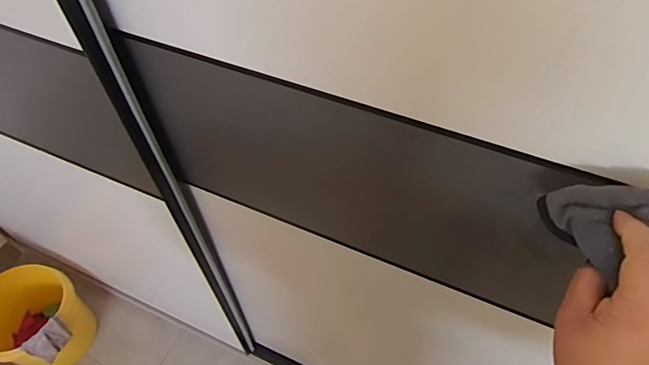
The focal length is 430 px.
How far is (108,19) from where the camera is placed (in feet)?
1.36

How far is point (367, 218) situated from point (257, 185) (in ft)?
0.70

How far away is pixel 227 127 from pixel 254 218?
0.50 m

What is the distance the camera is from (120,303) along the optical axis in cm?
135.0

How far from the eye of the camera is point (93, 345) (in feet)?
4.18

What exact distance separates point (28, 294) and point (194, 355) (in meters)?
0.48

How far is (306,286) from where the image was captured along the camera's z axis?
114.6 cm

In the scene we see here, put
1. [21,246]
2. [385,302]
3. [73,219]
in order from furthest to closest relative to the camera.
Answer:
[73,219] → [21,246] → [385,302]

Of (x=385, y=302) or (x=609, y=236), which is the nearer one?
(x=609, y=236)

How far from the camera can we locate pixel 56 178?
1490 millimetres

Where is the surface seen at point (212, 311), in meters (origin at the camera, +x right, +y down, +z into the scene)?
(-0.466, 0.537, 1.778)

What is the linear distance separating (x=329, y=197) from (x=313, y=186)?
1.45 inches

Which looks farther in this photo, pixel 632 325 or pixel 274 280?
pixel 274 280

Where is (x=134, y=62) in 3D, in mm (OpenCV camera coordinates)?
(-205, -129, 465)

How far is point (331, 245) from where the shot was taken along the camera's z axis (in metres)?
1.14

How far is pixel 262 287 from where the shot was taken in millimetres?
1149

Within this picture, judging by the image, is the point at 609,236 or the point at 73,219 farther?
the point at 73,219

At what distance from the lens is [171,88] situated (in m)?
0.53

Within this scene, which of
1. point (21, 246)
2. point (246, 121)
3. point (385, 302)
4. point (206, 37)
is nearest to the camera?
point (206, 37)

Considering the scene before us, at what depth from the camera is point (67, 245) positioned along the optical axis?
1.58 m

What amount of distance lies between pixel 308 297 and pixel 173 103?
2.439ft

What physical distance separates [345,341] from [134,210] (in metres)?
0.99

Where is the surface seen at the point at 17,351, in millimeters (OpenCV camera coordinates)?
(-731, 404, 1025)
